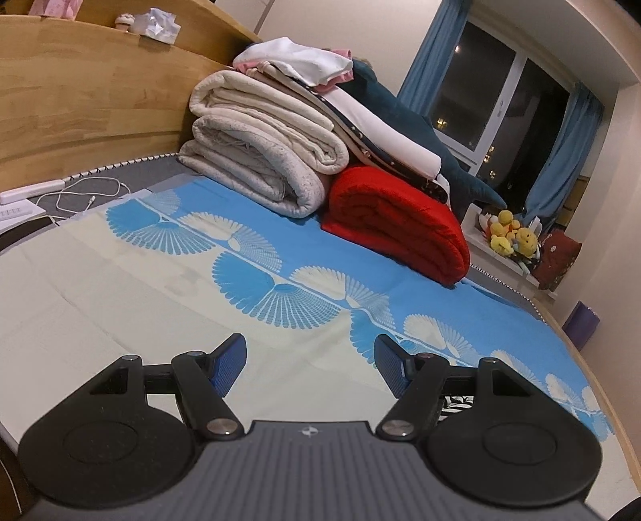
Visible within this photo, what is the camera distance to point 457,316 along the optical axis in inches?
33.28

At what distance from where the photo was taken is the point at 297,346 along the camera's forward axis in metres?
0.47

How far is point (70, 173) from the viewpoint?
543 millimetres

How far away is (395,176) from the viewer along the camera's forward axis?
38.09 inches

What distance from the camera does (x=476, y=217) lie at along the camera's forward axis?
6.709 ft

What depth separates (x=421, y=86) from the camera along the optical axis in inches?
62.29

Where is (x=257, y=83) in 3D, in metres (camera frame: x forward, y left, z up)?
(0.837, 0.185, 0.611)

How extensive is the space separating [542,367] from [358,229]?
2.749ft

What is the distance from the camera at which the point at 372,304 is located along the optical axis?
67.8 centimetres

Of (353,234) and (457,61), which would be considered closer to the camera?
(353,234)

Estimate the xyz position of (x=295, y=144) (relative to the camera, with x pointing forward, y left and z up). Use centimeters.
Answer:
(90.0, 5.5, 39.9)

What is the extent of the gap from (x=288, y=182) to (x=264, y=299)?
47.0 centimetres

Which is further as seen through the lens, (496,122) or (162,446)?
(496,122)

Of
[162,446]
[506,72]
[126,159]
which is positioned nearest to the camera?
[162,446]

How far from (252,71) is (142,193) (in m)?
0.56

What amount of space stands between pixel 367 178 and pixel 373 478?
3.098ft

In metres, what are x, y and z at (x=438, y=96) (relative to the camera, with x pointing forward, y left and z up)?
(1.798, -0.922, 1.269)

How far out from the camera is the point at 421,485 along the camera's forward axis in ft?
0.14

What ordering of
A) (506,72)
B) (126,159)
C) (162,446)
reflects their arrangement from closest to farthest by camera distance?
(162,446) → (126,159) → (506,72)

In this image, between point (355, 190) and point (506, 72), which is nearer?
point (355, 190)

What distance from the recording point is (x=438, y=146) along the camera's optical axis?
100.7 cm

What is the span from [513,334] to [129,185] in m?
1.34

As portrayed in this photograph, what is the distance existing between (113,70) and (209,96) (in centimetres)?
44.1
